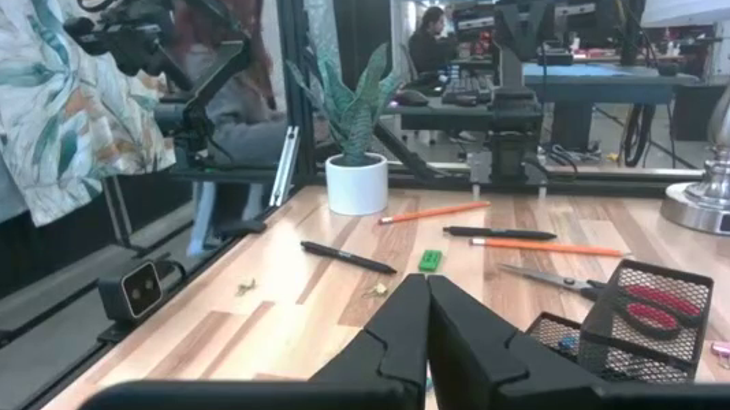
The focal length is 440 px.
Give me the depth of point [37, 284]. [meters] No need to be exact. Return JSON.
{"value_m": 2.2}
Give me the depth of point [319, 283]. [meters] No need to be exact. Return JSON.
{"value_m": 0.5}
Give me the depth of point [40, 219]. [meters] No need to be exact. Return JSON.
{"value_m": 2.1}
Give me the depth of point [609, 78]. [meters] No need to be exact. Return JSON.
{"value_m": 1.1}
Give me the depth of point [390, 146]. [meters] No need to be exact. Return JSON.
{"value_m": 0.8}
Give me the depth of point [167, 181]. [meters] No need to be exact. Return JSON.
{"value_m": 3.0}
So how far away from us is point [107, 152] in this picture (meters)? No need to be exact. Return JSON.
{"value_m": 2.4}
